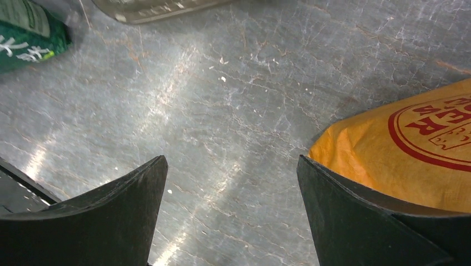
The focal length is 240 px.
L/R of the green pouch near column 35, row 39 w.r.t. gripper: Left.
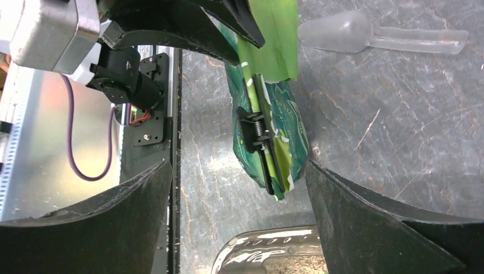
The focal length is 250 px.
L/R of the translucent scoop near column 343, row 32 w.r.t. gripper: Right.
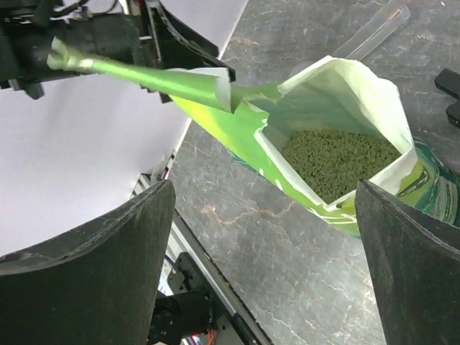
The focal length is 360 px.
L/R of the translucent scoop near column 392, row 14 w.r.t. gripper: Right.
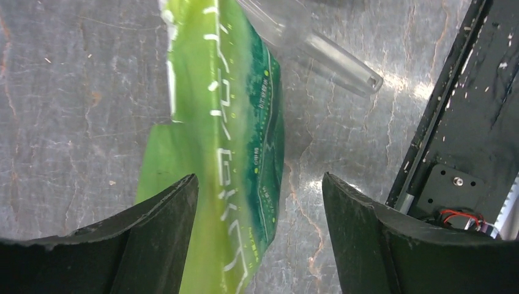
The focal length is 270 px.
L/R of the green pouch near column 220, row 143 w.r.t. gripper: Left.
